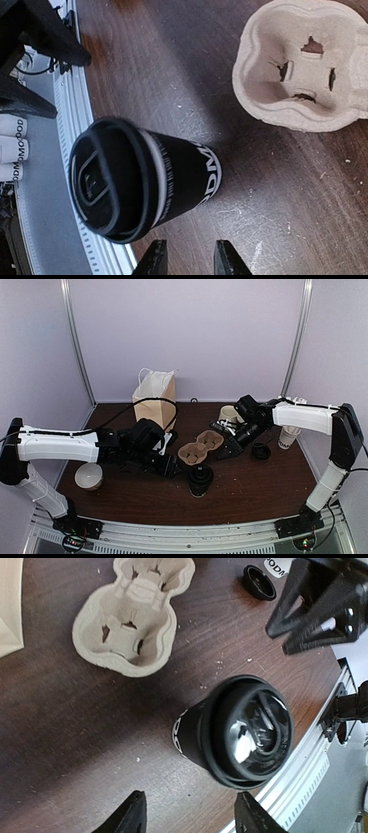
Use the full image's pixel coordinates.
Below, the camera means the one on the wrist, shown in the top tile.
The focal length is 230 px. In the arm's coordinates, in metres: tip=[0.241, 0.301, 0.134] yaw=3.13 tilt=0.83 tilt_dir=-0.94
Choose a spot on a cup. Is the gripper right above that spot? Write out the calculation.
Cup: pixel (136, 178)
Going straight down, the gripper lands at: (265, 212)
Error right in the picture ≈ -0.040 m
Error up in the picture ≈ 0.034 m
Picture right, in the arm's axes = (cos(yaw), sin(yaw)) = (cos(3.13), sin(3.13)) = (-1.000, 0.012)
Picture up, in the arm's axes = (-sin(yaw), cos(yaw)) = (-0.012, -1.000)
Move = error right × picture right + error up × picture up = -0.040 × (-1.000, 0.012) + 0.034 × (-0.012, -1.000) = (0.040, -0.034) m
New position = tip + move = (0.241, 0.301) + (0.040, -0.034) = (0.281, 0.267) m
Distance to move = √(0.040² + (-0.034)²) = 0.052 m
Lined up (within 0.02 m)? 0.052 ≥ 0.02, so no
